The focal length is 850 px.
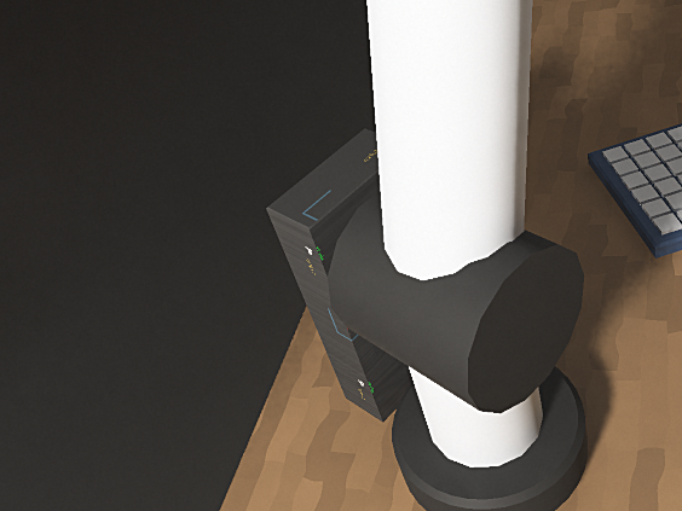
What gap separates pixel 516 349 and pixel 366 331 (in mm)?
80

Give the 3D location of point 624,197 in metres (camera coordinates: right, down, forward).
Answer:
(0.224, -0.046, 0.666)

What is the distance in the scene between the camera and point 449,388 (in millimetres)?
421

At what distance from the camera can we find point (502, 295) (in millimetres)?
388

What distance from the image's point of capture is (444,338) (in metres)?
0.40

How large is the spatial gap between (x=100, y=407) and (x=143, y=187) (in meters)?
0.20

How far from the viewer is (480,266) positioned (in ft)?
1.30

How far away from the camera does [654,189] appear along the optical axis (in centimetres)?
66.4

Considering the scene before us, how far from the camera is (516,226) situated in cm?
40.5

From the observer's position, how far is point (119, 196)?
0.76m

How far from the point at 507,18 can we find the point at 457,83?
3.2 centimetres

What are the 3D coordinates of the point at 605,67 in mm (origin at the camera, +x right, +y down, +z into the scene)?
(259, -185, 827)

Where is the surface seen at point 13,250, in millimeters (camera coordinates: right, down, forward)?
(-244, -3, 647)

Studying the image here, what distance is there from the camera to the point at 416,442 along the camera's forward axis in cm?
52.5

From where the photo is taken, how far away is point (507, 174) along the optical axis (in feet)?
1.25

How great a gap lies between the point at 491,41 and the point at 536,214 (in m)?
0.38
